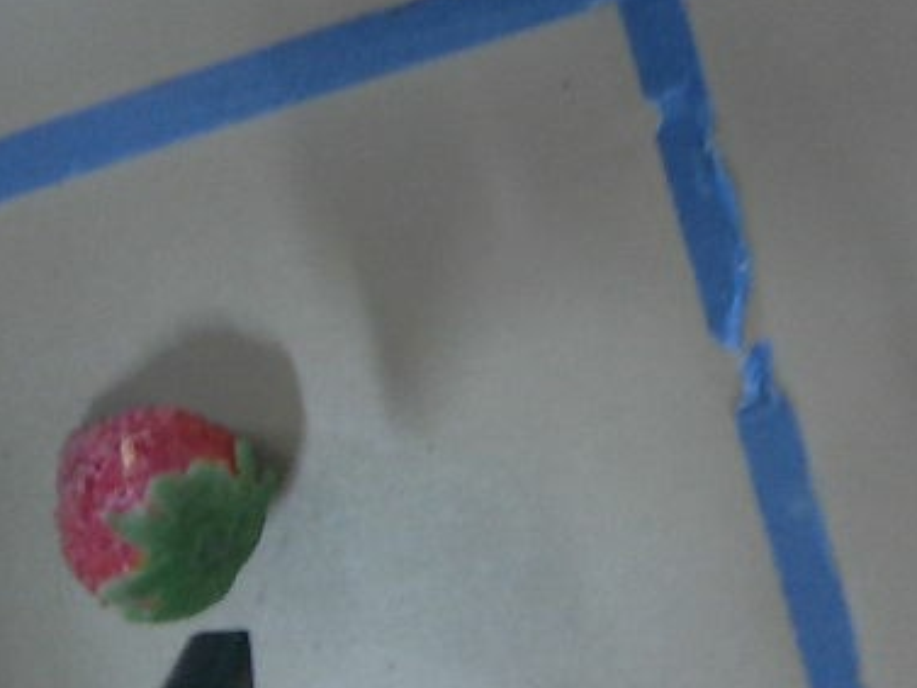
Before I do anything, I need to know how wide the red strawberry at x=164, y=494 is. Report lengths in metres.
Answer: ~0.033 m
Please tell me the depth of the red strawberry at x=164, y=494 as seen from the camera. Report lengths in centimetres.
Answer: ~16.5 cm
